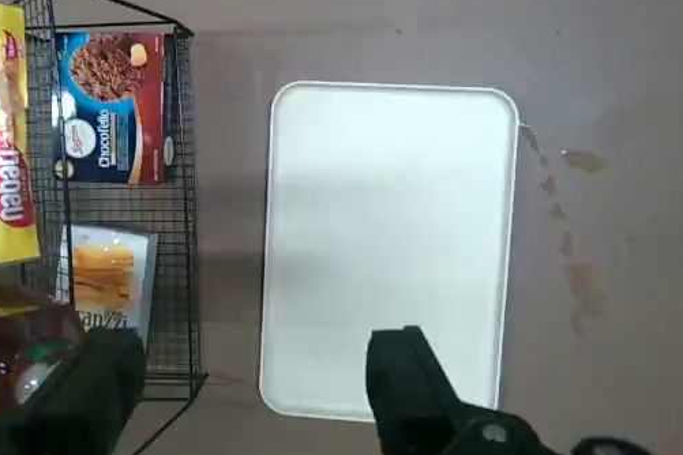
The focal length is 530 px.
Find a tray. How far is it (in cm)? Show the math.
Pixel: (387, 239)
Endpoints: (265, 248), (508, 258)
Apparent span = sqrt((508 - 265)**2 + (258 - 248)**2) = 243 px
Actual span ~ 27.3 cm
Distance from the camera = focal length * actual span / apparent span = 530 * 27.3 / 243 = 59.5 cm
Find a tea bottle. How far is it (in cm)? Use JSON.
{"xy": [0, 343], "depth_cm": 32.8}
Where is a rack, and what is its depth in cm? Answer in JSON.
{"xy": [187, 249], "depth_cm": 61.3}
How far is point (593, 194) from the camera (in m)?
0.574
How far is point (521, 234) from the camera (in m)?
0.583
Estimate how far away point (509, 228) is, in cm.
58.4
